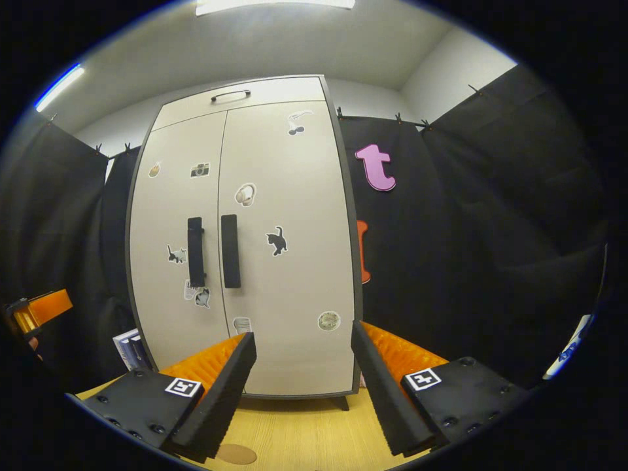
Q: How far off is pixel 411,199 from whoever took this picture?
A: 37.8 inches
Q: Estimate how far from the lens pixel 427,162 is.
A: 39.5 inches
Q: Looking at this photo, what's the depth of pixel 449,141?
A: 34.8 inches
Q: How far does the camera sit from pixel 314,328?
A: 14.6 inches
